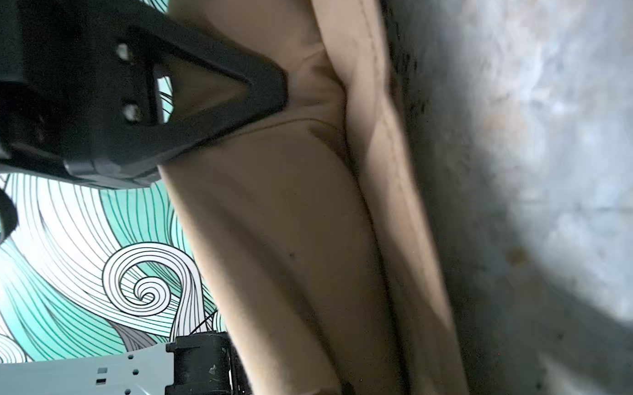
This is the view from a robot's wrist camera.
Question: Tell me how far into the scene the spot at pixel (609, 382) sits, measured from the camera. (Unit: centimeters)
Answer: 5.0 cm.

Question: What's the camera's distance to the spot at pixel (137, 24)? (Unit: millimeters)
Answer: 130 mm.

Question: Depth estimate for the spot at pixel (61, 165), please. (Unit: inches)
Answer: 5.1 in.

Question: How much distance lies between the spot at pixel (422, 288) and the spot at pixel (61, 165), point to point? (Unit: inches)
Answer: 5.7 in.

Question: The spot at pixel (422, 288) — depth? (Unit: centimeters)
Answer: 8.1 cm.

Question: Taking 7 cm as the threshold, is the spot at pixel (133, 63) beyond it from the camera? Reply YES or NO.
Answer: YES.

